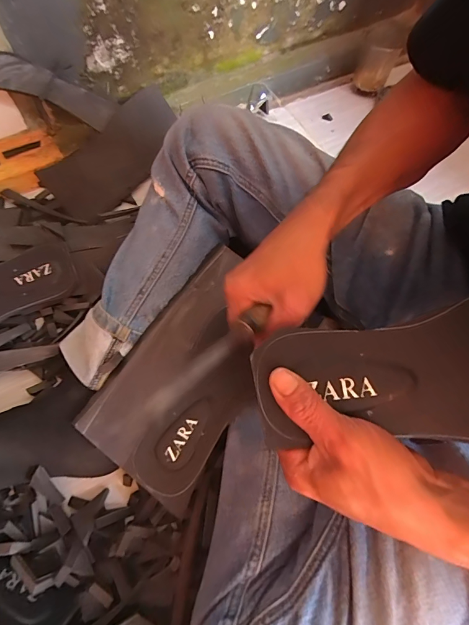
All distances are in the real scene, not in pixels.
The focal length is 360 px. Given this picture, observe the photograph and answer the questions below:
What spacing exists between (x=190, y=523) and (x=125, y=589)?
0.077 meters

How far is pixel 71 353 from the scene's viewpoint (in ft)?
1.366

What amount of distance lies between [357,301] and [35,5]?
556mm

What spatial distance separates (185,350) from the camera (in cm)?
40.3

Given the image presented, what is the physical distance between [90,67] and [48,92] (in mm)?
94

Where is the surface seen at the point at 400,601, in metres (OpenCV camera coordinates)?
(0.121, 0.210, 0.279)

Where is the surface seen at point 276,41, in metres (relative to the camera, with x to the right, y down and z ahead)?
(0.080, -0.511, 0.642)

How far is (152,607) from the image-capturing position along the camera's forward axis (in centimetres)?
34.7

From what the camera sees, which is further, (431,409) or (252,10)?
(252,10)

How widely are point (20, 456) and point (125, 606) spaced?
0.172 meters

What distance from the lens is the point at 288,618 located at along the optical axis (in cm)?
27.0

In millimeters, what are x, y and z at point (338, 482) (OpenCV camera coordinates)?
(59, 95, 212)

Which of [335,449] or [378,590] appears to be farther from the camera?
[378,590]

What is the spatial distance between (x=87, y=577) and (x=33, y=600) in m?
0.046

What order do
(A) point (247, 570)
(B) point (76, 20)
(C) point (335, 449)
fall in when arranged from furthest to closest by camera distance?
(B) point (76, 20), (A) point (247, 570), (C) point (335, 449)

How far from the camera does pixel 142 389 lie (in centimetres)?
38.9

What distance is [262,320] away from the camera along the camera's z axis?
268mm

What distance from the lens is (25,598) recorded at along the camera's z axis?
0.332 metres

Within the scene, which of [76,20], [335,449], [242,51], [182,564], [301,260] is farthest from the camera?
[242,51]

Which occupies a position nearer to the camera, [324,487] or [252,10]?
[324,487]

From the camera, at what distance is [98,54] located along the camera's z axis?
0.517 metres

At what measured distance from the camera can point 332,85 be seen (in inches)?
28.20

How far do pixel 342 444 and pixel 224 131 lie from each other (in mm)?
343
